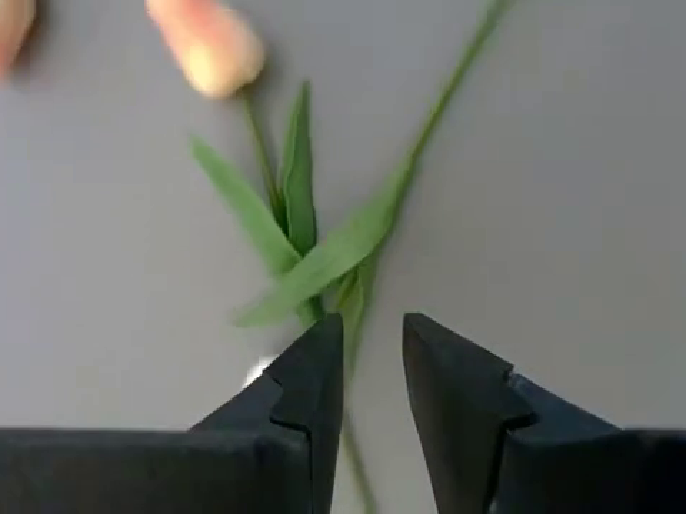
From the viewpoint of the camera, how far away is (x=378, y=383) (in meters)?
0.204

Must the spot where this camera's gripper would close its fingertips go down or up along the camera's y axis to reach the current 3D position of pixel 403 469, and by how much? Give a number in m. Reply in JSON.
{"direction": "down", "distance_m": 0.075}

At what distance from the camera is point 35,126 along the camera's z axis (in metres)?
0.210

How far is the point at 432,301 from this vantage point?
0.199m

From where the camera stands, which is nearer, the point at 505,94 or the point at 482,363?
the point at 482,363

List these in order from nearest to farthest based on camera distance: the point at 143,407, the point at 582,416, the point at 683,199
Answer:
the point at 582,416, the point at 683,199, the point at 143,407

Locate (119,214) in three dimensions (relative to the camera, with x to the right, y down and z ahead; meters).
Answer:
(-0.103, -0.019, 0.210)

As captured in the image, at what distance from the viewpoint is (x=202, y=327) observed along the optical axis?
21.2 cm

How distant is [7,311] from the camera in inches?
8.71

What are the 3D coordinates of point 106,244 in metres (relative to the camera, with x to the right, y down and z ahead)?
(-0.111, -0.006, 0.213)

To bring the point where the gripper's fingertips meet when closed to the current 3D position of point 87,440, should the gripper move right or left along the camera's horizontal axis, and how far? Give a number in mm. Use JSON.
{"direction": "left", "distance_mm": 27}

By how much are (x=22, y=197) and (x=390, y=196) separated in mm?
173

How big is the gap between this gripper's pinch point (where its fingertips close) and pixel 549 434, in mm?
56

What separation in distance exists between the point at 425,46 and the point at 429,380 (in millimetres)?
151

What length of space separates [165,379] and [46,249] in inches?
3.31

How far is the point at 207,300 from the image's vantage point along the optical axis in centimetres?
21.0

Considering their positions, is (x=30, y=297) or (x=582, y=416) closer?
(x=582, y=416)

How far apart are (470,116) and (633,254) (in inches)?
3.44

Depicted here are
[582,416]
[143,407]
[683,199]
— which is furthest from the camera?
[143,407]

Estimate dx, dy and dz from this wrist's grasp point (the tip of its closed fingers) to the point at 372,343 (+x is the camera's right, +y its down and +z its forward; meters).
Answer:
(0.005, 0.018, 0.093)

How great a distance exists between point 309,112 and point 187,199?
0.218 feet

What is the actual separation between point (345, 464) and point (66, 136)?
197 millimetres

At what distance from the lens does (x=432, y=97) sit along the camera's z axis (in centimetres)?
19.2

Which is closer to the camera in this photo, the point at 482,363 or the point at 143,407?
the point at 482,363

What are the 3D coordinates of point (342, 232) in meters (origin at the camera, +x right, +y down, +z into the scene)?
(0.000, -0.010, 0.189)

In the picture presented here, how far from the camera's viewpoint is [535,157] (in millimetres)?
191

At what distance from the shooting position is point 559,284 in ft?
0.638
